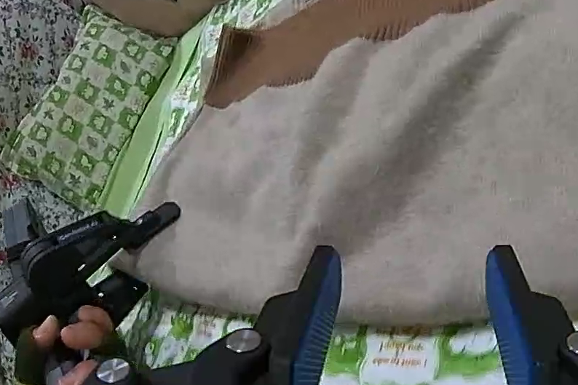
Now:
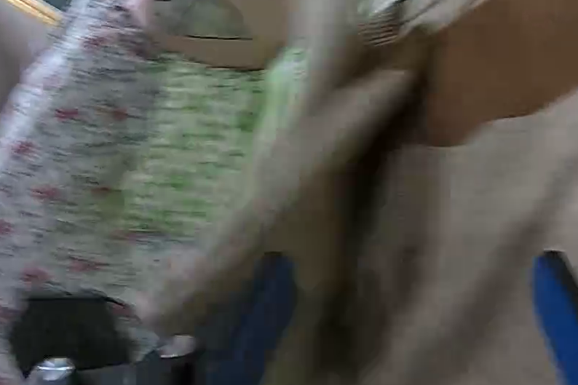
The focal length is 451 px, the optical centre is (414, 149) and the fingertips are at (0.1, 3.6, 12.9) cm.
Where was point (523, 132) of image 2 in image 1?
[457, 25]
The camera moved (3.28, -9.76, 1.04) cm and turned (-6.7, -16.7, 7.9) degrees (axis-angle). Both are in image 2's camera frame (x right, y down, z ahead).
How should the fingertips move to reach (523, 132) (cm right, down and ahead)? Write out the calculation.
Same point in image 1: (457, 25)
Lens distortion: small
With the camera's turn undone = (457, 25) rotated by (6.7, 16.7, -7.9) degrees = (578, -60)
Parallax in y = -60 − 132 = -192 px
Pixels from centre = -60 − 149 = -209 px
Depth = (focal length × move down − pixels from centre × move ahead) ÷ parallax = (451 × (-9.76) − (-209) × 1.04) ÷ (-192) = (-4401.76 − (-217.36)) ÷ (-192) = -4184.4 ÷ (-192) = 21.8 cm
Right of the camera = (x − centre x) × depth ÷ focal length = (523 − 414) × 21.8 ÷ 451 = 5.3 cm
Down from the camera = (y − centre y) × depth ÷ focal length = (132 − 149) × 21.8 ÷ 451 = -0.8 cm
From the fingertips = (right, down, depth) − fingertips = (5.3, -0.8, 21.8) − (0.1, 3.6, 12.9) = (5.2, -4.4, 8.9) cm
Would closing now pinch that exact spot? no
